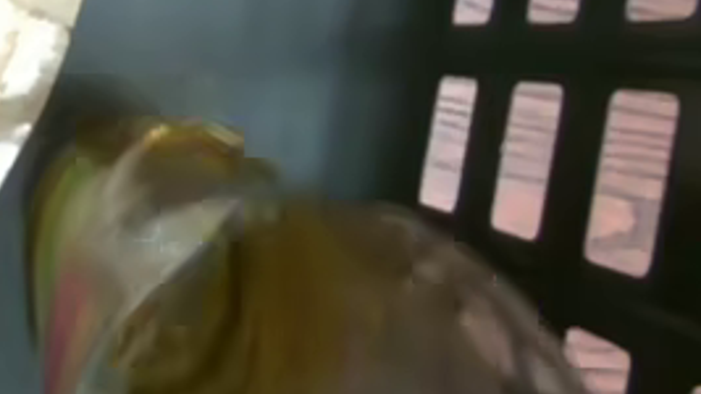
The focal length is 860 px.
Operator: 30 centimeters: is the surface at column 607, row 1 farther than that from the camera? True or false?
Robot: false
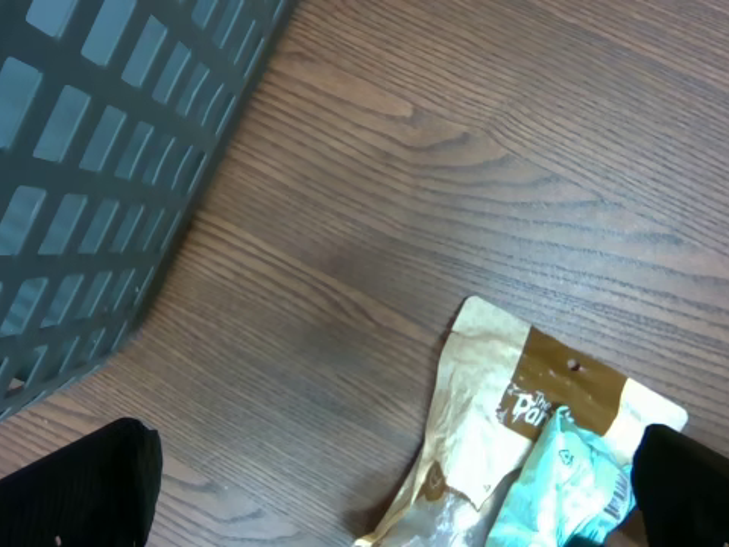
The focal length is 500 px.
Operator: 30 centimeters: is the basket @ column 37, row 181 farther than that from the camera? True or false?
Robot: false
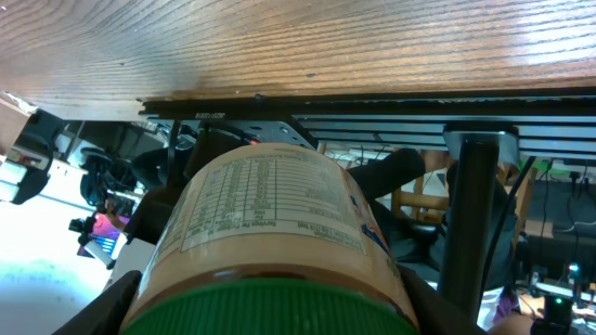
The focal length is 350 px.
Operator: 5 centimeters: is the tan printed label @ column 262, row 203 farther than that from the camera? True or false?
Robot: true
